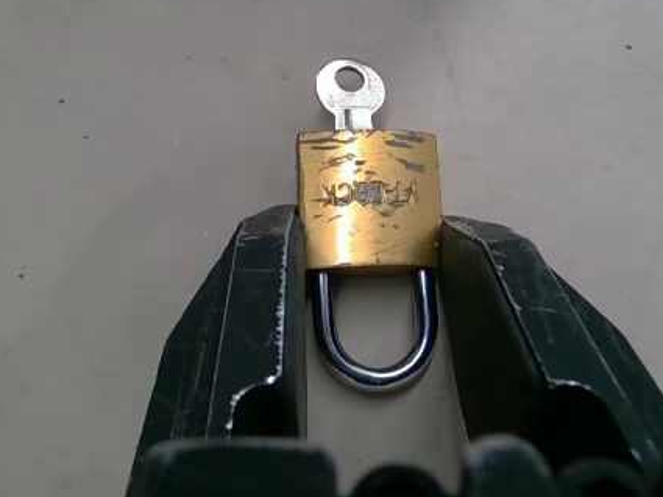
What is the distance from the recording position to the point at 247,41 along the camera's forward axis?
121mm

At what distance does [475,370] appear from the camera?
0.085 m

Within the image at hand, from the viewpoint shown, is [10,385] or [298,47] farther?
[298,47]

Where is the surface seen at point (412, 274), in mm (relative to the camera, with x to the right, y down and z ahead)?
(14, 4, 105)

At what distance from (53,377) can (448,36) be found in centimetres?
9.7

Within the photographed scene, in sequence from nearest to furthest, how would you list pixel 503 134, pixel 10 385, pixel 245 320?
1. pixel 245 320
2. pixel 10 385
3. pixel 503 134

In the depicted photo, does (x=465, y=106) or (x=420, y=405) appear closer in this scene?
(x=420, y=405)

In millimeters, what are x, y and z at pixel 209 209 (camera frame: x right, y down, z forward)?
(-21, -7, 108)

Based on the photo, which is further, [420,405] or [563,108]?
[563,108]

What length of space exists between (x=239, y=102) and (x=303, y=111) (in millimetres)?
12

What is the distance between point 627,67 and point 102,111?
4.18 inches

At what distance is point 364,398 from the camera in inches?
3.91

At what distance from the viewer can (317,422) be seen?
0.097m

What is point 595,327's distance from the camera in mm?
70

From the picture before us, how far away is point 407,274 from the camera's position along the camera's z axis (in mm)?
106

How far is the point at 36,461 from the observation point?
0.303ft

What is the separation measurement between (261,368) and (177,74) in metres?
0.073

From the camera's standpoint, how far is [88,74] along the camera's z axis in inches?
4.51

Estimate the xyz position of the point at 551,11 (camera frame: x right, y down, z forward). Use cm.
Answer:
(4.8, -5.1, 13.1)

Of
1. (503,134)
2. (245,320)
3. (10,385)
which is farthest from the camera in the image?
(503,134)

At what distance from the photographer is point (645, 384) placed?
6.5cm

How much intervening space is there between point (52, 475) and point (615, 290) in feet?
0.314
